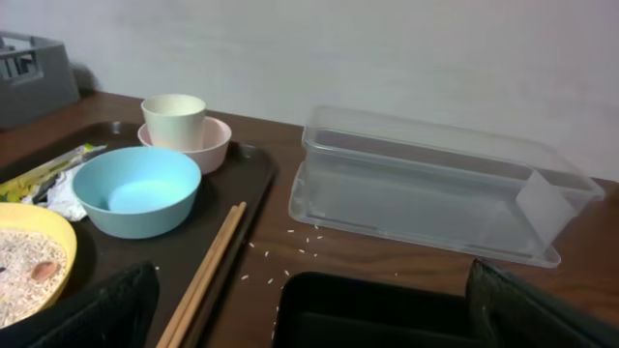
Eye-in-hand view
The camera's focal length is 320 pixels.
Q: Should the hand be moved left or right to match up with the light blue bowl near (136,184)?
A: Left
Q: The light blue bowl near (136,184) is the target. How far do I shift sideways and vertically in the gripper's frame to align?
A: 198 millimeters to the left, 91 millimeters down
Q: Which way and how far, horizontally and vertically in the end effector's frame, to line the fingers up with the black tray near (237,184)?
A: 94 millimeters to the left, 115 millimeters down
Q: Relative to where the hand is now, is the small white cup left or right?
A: Left
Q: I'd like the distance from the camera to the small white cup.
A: About 374 millimeters
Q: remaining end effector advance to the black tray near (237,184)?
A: About 300 millimeters
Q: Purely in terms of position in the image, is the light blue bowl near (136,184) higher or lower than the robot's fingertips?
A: Higher
